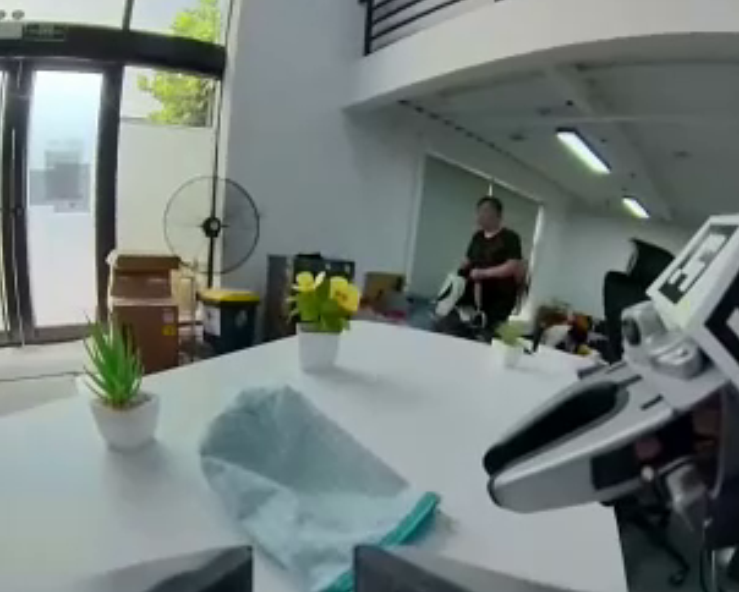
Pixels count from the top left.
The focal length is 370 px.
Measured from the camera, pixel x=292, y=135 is 3.25 metres away.
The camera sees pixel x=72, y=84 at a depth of 2.29 metres.
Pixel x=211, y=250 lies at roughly 2.95 metres from the camera.
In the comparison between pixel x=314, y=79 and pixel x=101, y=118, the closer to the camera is pixel x=101, y=118.
